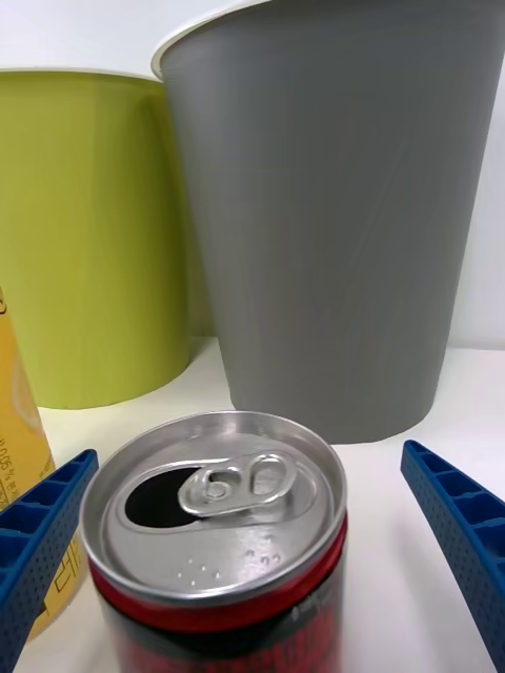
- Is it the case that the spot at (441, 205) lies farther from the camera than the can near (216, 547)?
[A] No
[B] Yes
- B
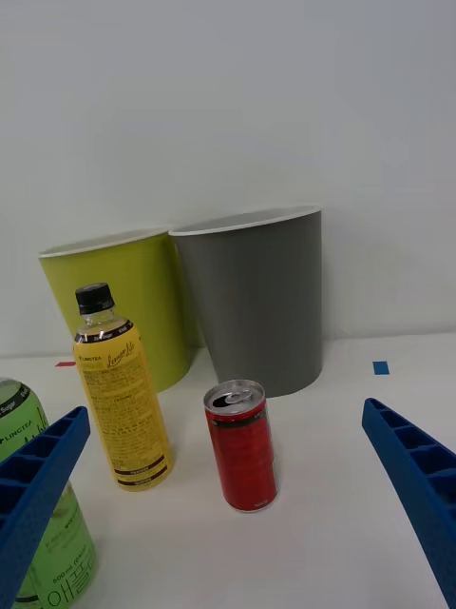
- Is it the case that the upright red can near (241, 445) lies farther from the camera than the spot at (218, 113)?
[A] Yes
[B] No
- B
